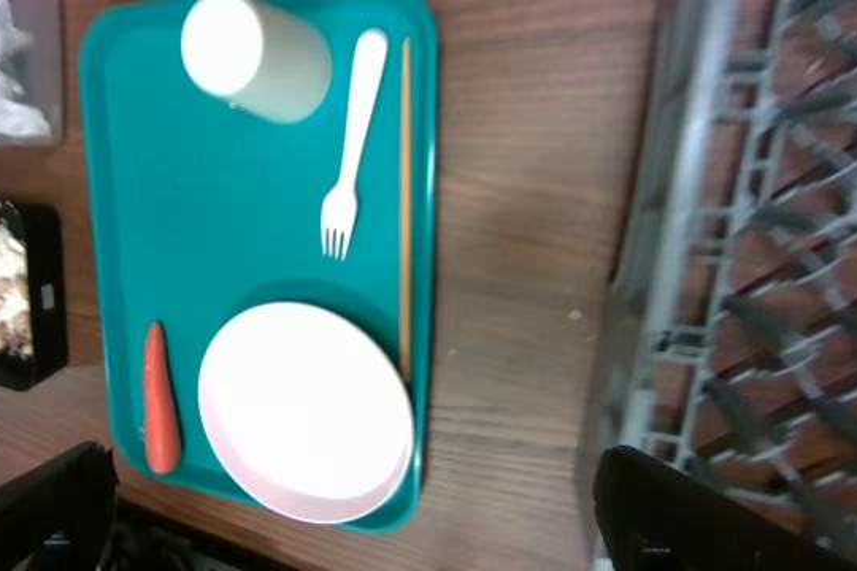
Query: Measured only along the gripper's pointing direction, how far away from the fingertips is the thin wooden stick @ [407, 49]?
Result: 30.0 cm.
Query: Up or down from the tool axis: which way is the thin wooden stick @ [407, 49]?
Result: Up.
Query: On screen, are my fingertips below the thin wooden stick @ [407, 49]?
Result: Yes.
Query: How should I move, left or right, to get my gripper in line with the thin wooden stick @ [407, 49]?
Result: Right.
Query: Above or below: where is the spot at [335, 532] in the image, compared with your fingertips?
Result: Below.
